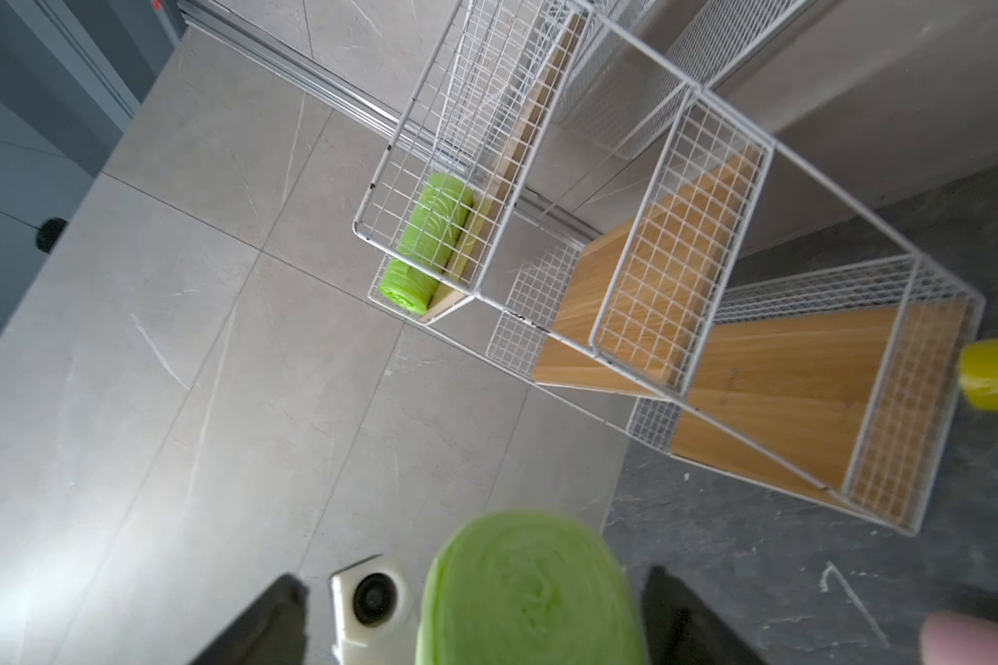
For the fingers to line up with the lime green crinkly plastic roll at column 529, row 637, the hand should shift 0.8 cm right.
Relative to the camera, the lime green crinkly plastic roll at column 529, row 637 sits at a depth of 8.5 cm.
